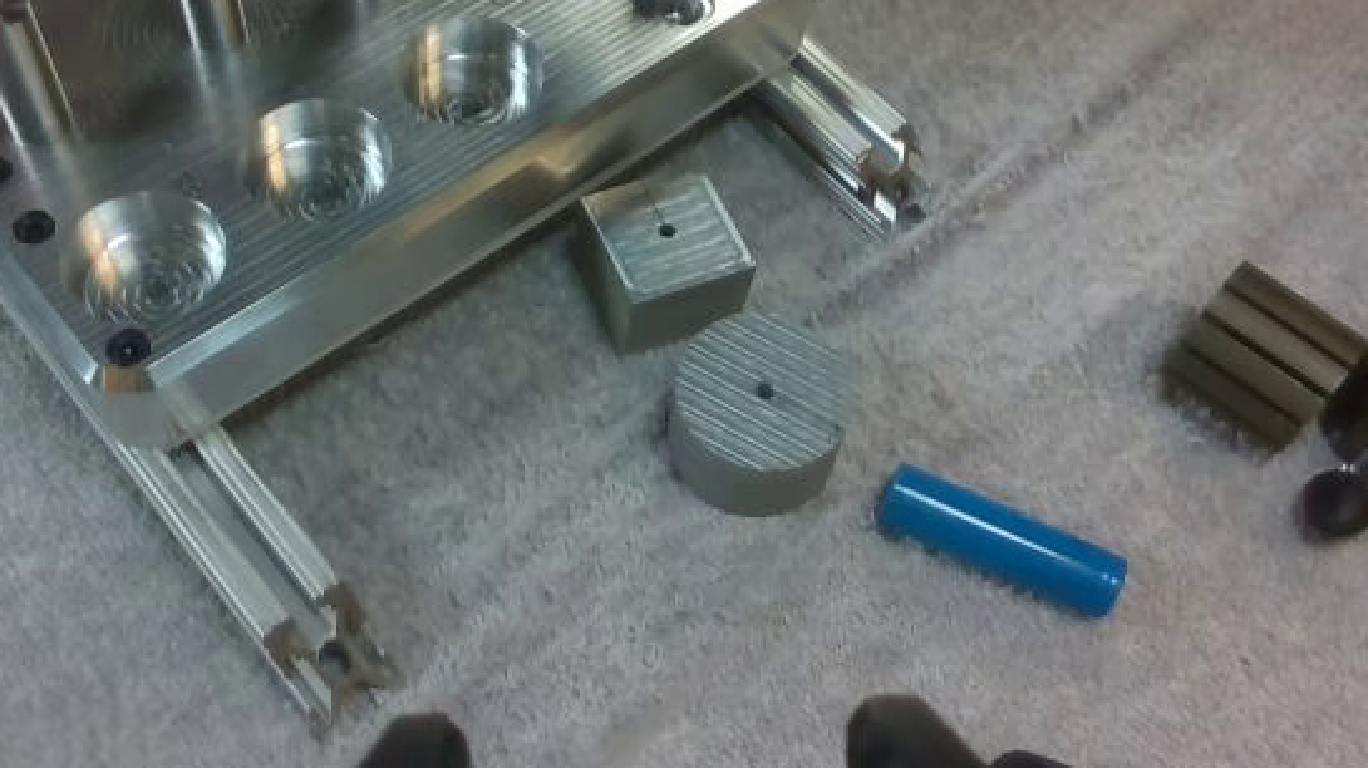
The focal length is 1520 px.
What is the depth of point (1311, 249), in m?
0.464
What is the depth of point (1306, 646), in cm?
39.9
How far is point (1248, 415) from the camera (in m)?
0.419
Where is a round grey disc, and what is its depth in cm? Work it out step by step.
Pixel: (759, 412)
Opposite edges: (722, 510), (784, 325)
Span in the image = sqrt((784 - 722)**2 + (510 - 325)**2) = 195 px
Physical span ~ 5.2 cm
Distance = focal length * physical span / span in the image = 1520 * 5.2 / 195 = 40.5 cm
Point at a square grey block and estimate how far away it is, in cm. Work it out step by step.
Pixel: (663, 254)
Opposite edges: (589, 290), (735, 221)
Span in the image = sqrt((735 - 589)**2 + (290 - 221)**2) = 161 px
Physical span ~ 4.5 cm
Distance = focal length * physical span / span in the image = 1520 * 4.5 / 161 = 42.5 cm
